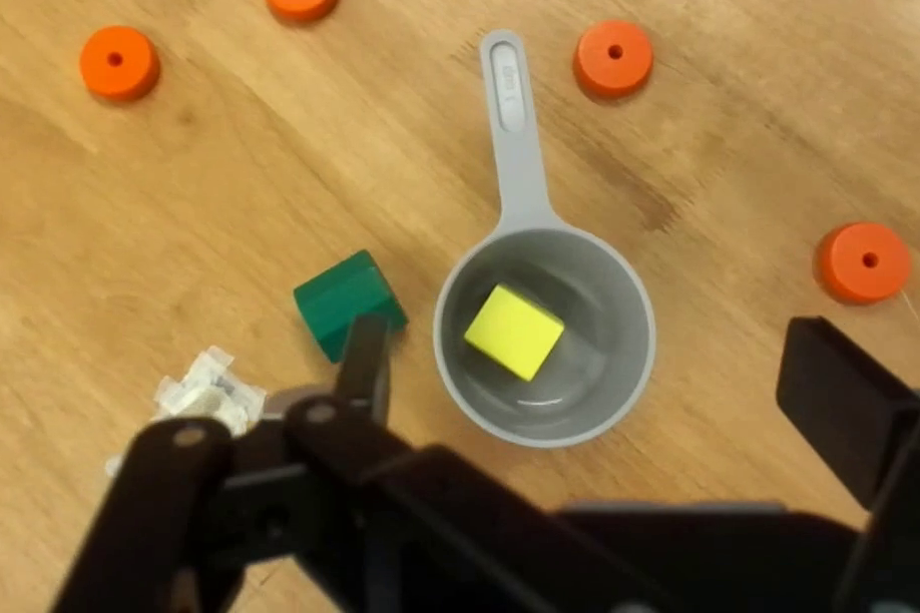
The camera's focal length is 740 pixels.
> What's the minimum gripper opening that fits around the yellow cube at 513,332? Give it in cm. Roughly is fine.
3 centimeters
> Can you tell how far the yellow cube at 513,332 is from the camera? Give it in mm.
308 millimeters
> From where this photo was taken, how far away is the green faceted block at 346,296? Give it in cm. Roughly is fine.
31 centimeters
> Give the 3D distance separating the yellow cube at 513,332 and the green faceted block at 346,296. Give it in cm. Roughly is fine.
7 centimeters
